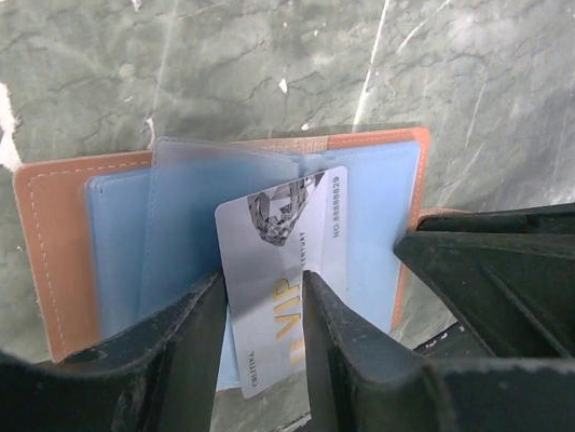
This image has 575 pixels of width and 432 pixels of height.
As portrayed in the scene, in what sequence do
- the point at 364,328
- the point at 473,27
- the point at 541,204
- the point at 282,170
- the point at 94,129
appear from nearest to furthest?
the point at 364,328 → the point at 94,129 → the point at 282,170 → the point at 473,27 → the point at 541,204

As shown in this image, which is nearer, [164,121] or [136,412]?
[136,412]

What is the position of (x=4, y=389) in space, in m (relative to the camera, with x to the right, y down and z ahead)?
(-0.026, 0.016, 0.037)

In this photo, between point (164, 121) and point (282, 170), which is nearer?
point (164, 121)

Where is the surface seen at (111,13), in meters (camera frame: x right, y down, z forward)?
(-0.046, -0.053, 0.110)

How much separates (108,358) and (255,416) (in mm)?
140

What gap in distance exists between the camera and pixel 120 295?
132 millimetres

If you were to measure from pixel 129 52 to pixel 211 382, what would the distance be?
0.321 feet

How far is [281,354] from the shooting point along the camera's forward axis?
0.169 meters

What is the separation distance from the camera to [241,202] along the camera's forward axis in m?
0.135

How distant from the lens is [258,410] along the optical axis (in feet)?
0.637

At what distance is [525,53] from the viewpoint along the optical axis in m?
0.216

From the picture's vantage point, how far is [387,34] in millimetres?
163

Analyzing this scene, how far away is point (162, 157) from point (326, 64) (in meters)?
0.067

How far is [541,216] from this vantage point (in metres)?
0.175

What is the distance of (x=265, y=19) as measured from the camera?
0.134m

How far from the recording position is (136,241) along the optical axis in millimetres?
129

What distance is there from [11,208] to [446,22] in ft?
0.570

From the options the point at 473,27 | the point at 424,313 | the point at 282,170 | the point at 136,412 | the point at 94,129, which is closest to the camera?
the point at 136,412

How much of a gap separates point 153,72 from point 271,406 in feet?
0.510

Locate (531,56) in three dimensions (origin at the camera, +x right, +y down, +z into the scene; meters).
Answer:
(0.125, -0.081, 0.219)

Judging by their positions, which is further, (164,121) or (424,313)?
(424,313)

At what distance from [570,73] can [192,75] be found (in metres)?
0.229
